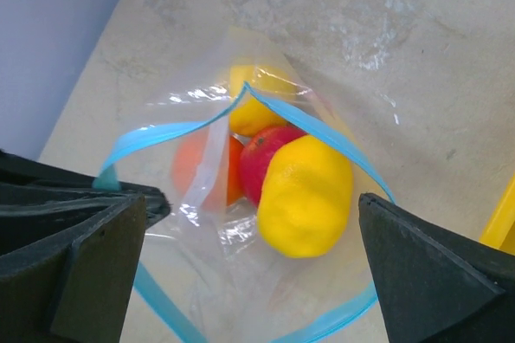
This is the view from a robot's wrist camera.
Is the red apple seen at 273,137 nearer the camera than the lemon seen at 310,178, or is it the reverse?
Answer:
the lemon
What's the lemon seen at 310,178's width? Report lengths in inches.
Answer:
2.3 inches
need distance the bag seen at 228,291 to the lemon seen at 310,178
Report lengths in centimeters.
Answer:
20.0 centimeters
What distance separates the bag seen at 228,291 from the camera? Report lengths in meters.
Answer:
0.373 meters
